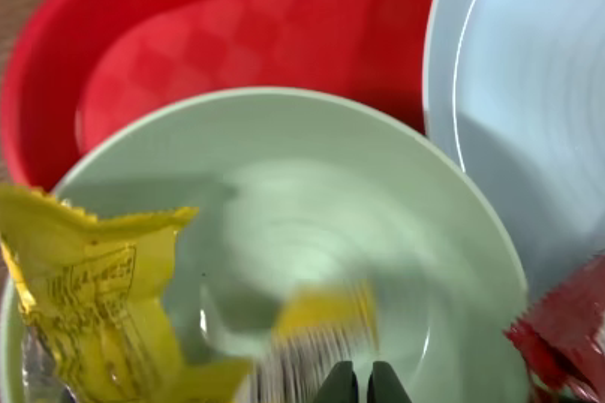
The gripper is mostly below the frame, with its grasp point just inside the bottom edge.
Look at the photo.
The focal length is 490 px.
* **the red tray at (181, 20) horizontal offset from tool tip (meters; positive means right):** -0.058
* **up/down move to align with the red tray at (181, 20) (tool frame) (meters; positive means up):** 0.060
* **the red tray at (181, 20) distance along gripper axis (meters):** 0.093
